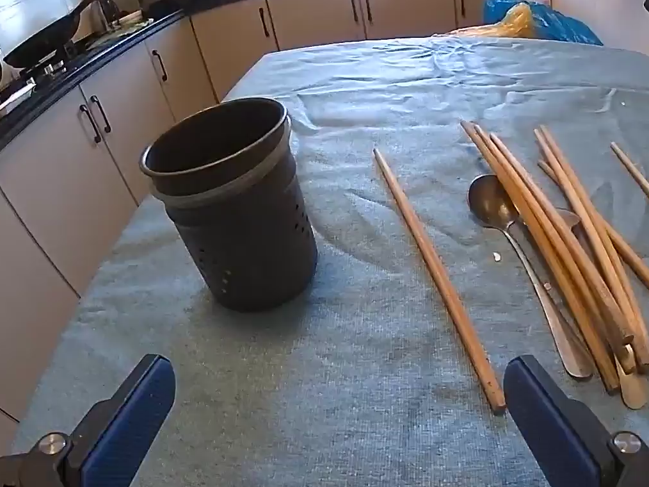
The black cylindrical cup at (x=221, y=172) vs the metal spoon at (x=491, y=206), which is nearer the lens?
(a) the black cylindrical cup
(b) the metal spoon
a
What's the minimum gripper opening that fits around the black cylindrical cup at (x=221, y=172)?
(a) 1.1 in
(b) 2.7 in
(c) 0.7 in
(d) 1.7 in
b
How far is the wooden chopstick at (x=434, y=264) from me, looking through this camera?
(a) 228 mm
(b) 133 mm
a
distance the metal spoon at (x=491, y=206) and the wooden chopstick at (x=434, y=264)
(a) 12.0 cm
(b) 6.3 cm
b
